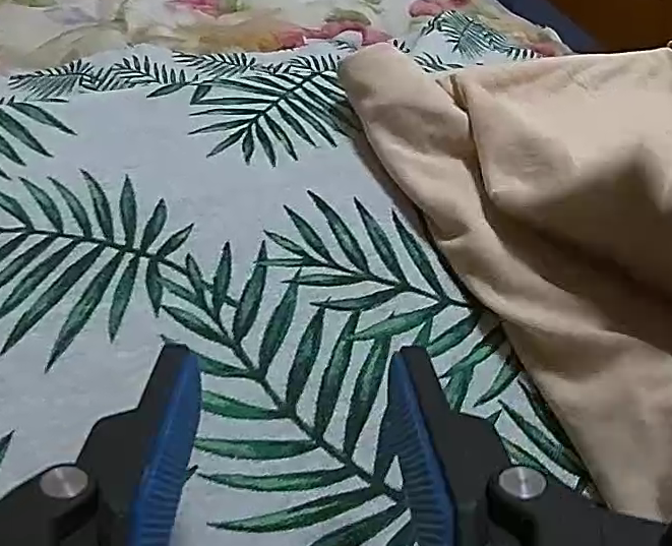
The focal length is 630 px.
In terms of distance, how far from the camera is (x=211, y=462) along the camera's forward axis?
15.8 centimetres

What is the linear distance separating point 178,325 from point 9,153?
10.4 centimetres

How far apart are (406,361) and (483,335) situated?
0.10 metres

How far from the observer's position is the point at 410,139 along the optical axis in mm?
240

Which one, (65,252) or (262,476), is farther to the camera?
(65,252)

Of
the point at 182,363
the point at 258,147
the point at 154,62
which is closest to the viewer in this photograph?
the point at 182,363

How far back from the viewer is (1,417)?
15.3 centimetres

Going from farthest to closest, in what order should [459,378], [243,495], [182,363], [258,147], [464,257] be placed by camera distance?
[258,147], [464,257], [459,378], [243,495], [182,363]

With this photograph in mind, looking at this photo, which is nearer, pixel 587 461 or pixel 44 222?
pixel 587 461

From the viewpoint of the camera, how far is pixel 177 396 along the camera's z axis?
4.07 inches

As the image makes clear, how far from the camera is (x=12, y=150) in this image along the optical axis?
0.21 metres

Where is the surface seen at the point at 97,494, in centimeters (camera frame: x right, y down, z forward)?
(-3.1, 3.0, 7.6)

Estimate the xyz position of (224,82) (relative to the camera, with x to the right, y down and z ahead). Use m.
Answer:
(-0.048, -0.082, 0.259)

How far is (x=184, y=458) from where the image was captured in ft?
0.34

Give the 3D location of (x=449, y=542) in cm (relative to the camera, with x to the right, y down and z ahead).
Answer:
(1.5, 3.5, 7.6)

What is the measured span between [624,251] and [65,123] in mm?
213

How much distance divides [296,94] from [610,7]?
1.48 meters

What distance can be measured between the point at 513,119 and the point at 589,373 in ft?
0.32

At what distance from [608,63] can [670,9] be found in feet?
4.03

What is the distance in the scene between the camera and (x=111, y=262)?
192 millimetres

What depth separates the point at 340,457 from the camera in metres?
0.17

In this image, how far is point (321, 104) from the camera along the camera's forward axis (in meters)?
0.26

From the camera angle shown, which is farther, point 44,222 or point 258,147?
point 258,147
